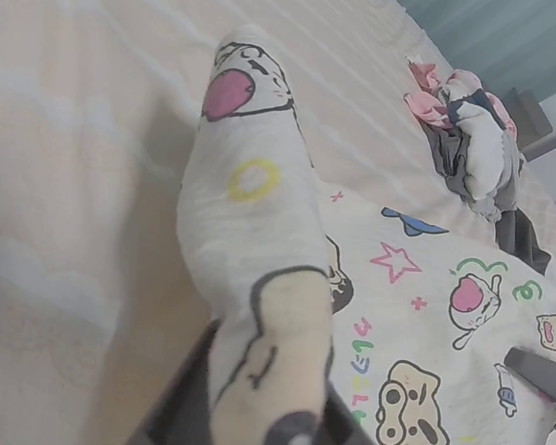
Quick one: the spot at pixel (362, 353) or the spot at pixel (206, 162), which is farther out from the camera?

The spot at pixel (362, 353)

Which has the lower depth value, the spot at pixel (273, 83) or the spot at pixel (102, 59)?

The spot at pixel (273, 83)

how far is the spot at pixel (501, 396) from the spot at pixel (102, 59) in real life

~298 millimetres

Depth of the spot at pixel (501, 396) from the viewer?

~148 millimetres

